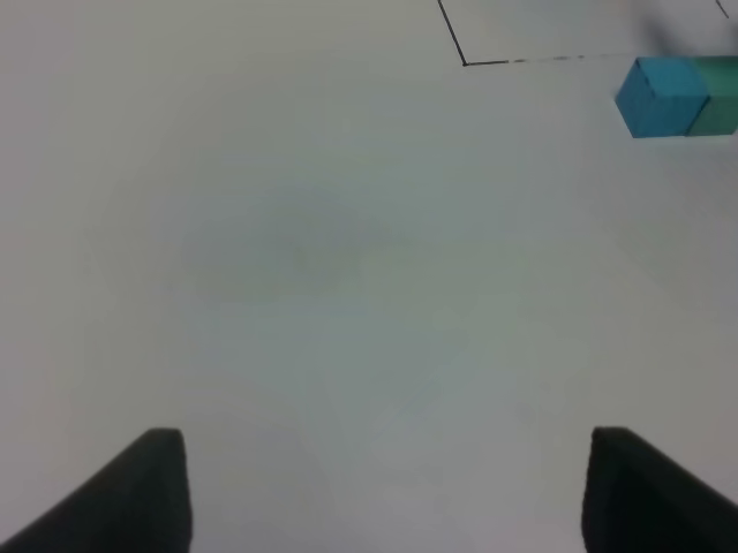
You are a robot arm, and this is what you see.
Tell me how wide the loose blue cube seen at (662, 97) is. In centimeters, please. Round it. ~6 centimeters
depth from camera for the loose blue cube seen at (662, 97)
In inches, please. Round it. ~17 inches
